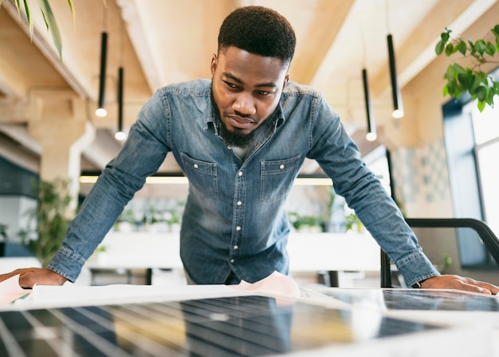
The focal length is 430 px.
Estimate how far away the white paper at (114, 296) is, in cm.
60.1
